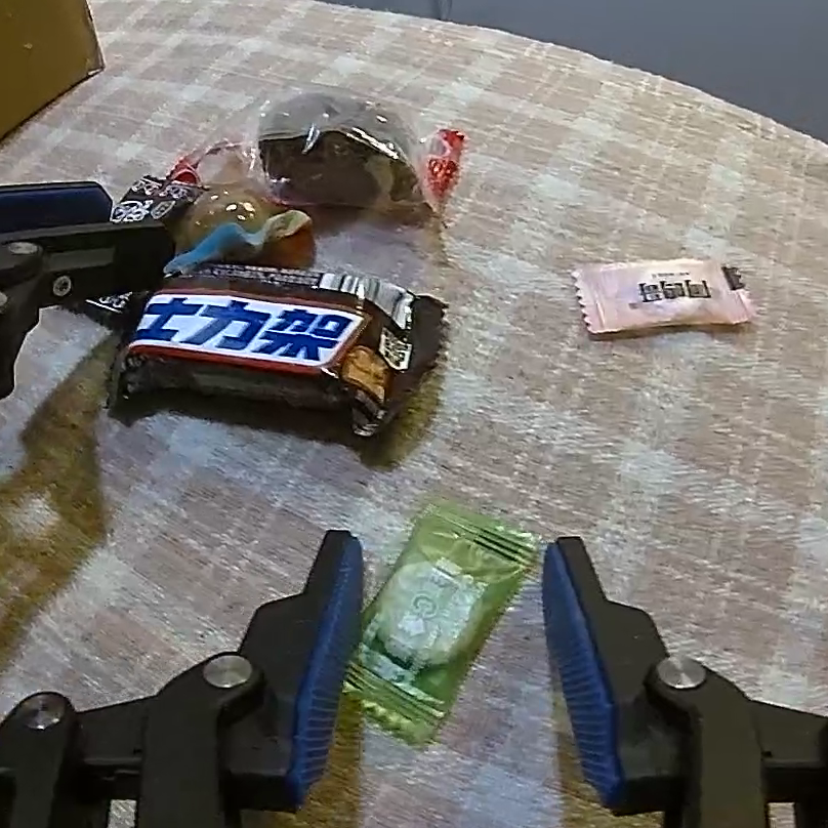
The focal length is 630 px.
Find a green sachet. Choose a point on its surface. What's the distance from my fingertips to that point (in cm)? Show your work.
Where the fingertips would meet: pixel (452, 565), depth ≈ 12.9 cm
Green sachet: pixel (460, 567), depth ≈ 12.5 cm
Forward = object depth - fingertip depth = 12.5 - 12.9 = -0.4 cm
Right of the fingertips ≈ 0.2 cm
Down from the fingertips ≈ -0.1 cm
Straight-line distance = sqrt(forward^2 + right^2 + down^2) = sqrt((-0.4)^2 + 0.2^2 + (-0.1)^2) = 0.5 cm
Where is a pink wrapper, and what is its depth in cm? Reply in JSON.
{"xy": [654, 293], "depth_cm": 15.8}
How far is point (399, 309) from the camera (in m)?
0.145
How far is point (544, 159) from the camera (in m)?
0.192
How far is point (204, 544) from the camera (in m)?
0.127
